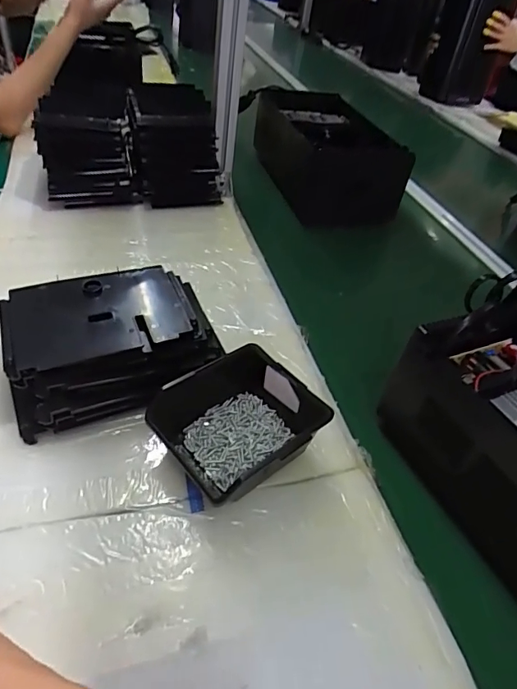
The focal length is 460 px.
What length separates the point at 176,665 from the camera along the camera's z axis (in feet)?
1.065

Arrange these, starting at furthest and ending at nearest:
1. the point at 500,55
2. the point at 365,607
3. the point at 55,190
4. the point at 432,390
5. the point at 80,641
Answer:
the point at 500,55 > the point at 55,190 > the point at 432,390 > the point at 365,607 > the point at 80,641

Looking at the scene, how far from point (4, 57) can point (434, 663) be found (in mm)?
2773

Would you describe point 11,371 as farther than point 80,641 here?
Yes

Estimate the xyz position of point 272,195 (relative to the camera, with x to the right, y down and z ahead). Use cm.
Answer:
(2.8, -29.3, 91.0)

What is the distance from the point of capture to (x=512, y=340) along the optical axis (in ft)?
1.633

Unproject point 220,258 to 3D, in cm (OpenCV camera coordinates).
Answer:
(-5.8, -12.9, 69.8)

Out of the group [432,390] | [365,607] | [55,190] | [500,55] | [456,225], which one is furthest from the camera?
[500,55]

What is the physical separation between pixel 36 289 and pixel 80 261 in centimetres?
20.2

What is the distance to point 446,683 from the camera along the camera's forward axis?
1.079ft

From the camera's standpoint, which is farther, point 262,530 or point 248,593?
point 262,530

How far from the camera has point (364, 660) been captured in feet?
1.100

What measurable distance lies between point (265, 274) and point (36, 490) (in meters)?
0.417

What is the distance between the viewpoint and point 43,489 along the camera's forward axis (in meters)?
0.405

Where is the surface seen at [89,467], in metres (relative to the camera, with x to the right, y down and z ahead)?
(-0.156, 0.113, 0.427)

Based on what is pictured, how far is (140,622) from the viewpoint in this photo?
0.340 metres

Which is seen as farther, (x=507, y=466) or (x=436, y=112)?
(x=436, y=112)

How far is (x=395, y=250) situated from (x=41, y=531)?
0.811 m

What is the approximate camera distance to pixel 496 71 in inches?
64.77

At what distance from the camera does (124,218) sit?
75.8cm

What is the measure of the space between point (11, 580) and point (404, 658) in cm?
29.9

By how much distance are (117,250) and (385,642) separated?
594 millimetres

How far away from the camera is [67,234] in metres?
0.721
